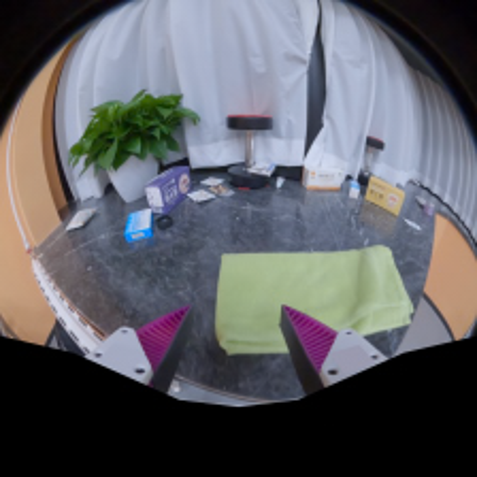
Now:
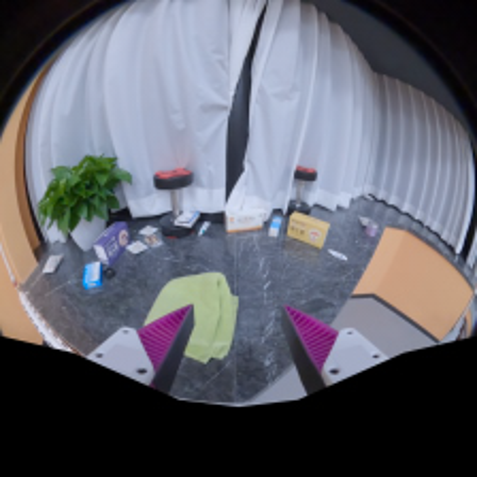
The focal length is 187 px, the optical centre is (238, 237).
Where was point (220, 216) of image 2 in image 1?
[298, 170]
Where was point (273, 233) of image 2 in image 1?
[354, 194]
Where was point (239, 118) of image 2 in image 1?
[316, 75]
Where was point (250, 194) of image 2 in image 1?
[328, 152]
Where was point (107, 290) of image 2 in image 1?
[162, 242]
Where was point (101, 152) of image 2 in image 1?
[158, 94]
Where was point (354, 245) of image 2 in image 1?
[420, 220]
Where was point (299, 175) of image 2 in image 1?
[371, 143]
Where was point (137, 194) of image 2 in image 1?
[201, 140]
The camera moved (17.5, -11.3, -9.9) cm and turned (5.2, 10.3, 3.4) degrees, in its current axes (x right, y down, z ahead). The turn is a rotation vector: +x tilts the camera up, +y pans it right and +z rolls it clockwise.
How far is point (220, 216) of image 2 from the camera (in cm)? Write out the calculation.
Same point in image 1: (298, 170)
Lens distortion: too large to triangulate
Depth ≈ 84.6 cm
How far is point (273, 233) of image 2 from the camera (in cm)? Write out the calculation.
Same point in image 1: (354, 194)
Lens distortion: too large to triangulate
Depth ≈ 79.9 cm
